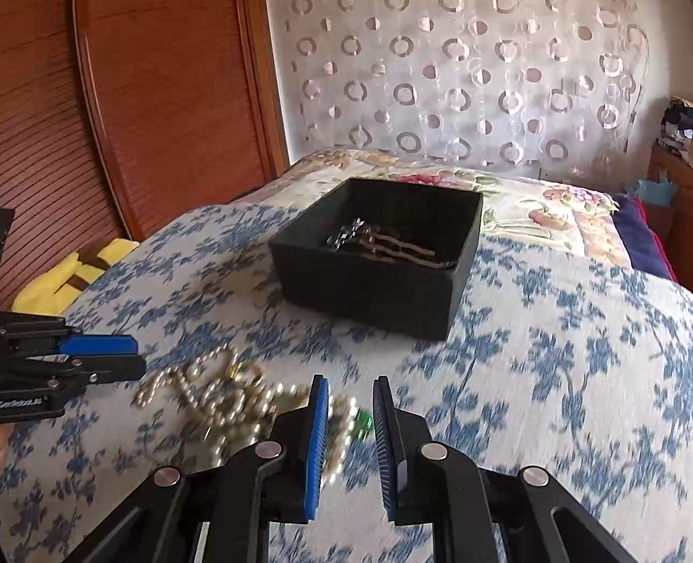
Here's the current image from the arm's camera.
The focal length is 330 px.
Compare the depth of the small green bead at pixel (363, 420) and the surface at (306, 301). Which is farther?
The surface at (306, 301), it's more distant.
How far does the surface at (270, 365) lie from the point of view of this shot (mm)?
It's 207 mm away.
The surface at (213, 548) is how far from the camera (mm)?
42 mm or so.
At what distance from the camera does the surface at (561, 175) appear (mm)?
Close to 1643 mm.
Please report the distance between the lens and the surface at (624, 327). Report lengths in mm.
That's 188 mm.
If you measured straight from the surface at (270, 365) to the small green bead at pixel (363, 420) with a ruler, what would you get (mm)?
It's about 78 mm.
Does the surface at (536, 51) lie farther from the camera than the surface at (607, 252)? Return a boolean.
True
